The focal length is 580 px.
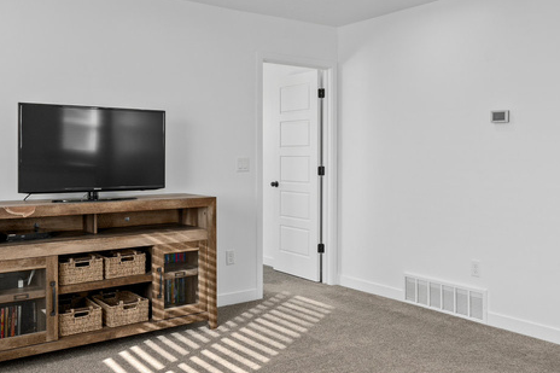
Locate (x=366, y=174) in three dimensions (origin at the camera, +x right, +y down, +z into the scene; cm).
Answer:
(79, -11, 520)

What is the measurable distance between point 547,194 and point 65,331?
3.18 m

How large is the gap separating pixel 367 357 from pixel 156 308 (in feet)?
4.68

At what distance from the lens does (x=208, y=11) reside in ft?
15.2

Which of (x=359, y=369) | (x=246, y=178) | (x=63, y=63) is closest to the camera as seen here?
(x=359, y=369)

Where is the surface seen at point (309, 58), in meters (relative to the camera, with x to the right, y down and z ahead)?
(0.28, -1.18, 5.25)

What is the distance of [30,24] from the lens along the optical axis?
12.7 feet

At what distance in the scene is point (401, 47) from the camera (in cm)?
480

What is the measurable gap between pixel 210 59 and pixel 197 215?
4.33 feet

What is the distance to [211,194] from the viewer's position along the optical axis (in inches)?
188

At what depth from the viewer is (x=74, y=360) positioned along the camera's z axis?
3.59m

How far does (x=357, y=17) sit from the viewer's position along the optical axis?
502 centimetres

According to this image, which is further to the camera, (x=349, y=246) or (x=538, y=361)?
(x=349, y=246)

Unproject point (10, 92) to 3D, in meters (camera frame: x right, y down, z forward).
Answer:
(-1.73, -0.61, 3.83)

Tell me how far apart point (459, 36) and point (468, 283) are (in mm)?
1872

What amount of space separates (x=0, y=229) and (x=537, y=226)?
11.4ft

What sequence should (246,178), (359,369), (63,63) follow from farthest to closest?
(246,178) > (63,63) > (359,369)

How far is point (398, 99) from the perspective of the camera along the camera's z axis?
485 cm

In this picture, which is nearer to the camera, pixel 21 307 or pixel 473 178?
pixel 21 307

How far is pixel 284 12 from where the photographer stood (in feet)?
16.0

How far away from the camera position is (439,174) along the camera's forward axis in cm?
451

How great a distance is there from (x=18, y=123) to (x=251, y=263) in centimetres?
217

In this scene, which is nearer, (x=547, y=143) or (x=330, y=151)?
(x=547, y=143)
